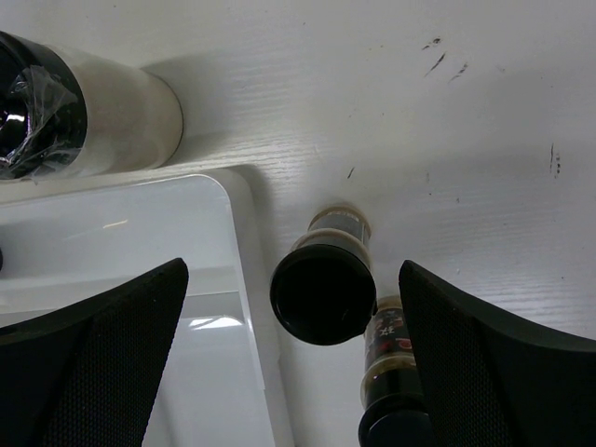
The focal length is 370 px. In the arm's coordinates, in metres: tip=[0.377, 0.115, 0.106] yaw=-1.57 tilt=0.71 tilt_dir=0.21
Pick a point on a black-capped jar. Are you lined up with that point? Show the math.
Black-capped jar: at (323, 293)
Going straight down, the gripper lands at: (291, 267)
Gap right in the picture: about 0.015 m
Gap up in the picture: about -0.007 m
Picture right, in the arm's axes = (cos(yaw), sin(yaw)) = (cos(-1.57), sin(-1.57)) = (0.001, -1.000)
Picture up, in the arm's axes = (-sin(yaw), cos(yaw)) = (1.000, 0.001)
Move = gap right * picture right + gap up * picture up = 0.015 * (0.001, -1.000) + (-0.007) * (1.000, 0.001) = (-0.007, -0.015) m
New position = tip + move = (0.377, 0.115) + (-0.007, -0.015) = (0.370, 0.100) m
Length of the move = sqrt((-0.007)^2 + (-0.015)^2) = 0.017 m
Lined up (within 0.02 m)? 0.017 < 0.02, so yes
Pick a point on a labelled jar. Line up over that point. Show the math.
Labelled jar: at (388, 368)
Going straight down, the gripper lands at: (291, 267)
Gap right in the picture: about 0.042 m
Gap up in the picture: about -0.052 m
Picture right, in the arm's axes = (cos(yaw), sin(yaw)) = (cos(-1.57), sin(-1.57)) = (0.001, -1.000)
Picture up, in the arm's axes = (-sin(yaw), cos(yaw)) = (1.000, 0.001)
Move = gap right * picture right + gap up * picture up = 0.042 * (0.001, -1.000) + (-0.052) * (1.000, 0.001) = (-0.052, -0.042) m
New position = tip + move = (0.377, 0.115) + (-0.052, -0.042) = (0.325, 0.073) m
Length of the move = sqrt((-0.052)^2 + (-0.042)^2) = 0.067 m
Already lined up (within 0.02 m)? 0.067 >= 0.02, so no
